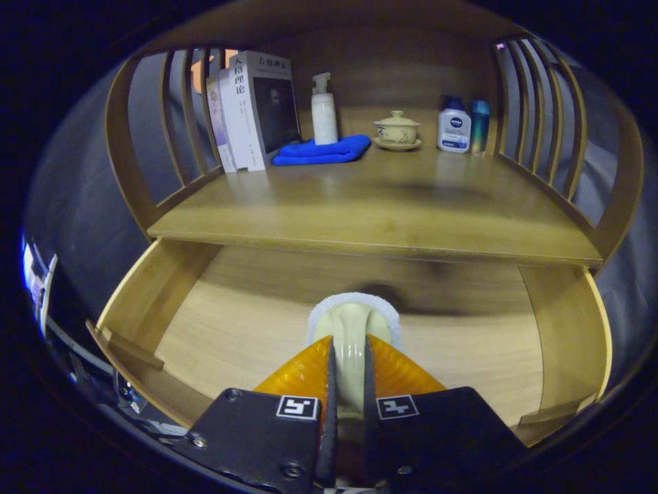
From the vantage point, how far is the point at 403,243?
0.139 meters

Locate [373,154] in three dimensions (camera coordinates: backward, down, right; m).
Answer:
(-0.329, -0.176, 0.070)

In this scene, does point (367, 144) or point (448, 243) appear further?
point (367, 144)

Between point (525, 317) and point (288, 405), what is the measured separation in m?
0.267

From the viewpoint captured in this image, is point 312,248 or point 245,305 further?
point 245,305

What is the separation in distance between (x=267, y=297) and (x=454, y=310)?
224 millimetres

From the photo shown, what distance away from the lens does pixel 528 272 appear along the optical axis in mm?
196

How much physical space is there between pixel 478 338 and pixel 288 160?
37.0 centimetres

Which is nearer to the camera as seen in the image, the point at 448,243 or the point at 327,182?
the point at 448,243

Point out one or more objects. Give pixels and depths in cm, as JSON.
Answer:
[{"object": "saucer", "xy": [397, 145], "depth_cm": 31.7}, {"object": "countertop", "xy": [375, 213], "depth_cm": 17.5}, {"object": "pulled-open drawer", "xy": [238, 322], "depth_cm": 23.8}, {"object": "white pump bottle", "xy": [323, 110], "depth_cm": 32.5}, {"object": "folded blue cloth", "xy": [323, 151], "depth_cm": 30.1}, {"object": "teal bottle", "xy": [479, 123], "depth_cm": 27.6}]

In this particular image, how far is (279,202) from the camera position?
216 millimetres

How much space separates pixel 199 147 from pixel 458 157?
44.5 centimetres

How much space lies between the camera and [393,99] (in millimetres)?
314

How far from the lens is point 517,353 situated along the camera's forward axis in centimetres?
13.6

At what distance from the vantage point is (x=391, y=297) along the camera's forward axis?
0.779 ft

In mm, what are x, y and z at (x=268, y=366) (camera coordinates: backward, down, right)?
(-187, 137, -65)

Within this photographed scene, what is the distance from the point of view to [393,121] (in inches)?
11.71

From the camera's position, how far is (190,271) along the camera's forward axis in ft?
0.970
